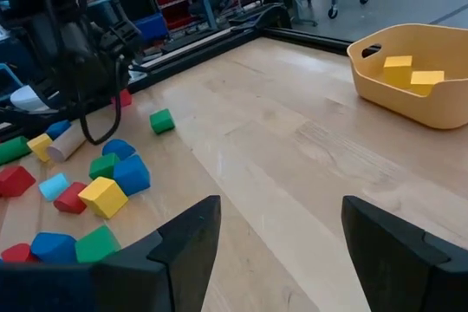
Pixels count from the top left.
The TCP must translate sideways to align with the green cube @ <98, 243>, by fifteen centimetres left.
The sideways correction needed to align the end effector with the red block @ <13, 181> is thirty-three centimetres left.
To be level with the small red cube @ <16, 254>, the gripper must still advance ten centimetres.
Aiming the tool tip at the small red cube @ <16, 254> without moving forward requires twenty-two centimetres left and eleven centimetres down.
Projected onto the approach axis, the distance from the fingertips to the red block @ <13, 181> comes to twenty-four centimetres.
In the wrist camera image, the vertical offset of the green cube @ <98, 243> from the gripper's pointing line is ten centimetres down.
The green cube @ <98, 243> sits twenty-four centimetres from the camera.
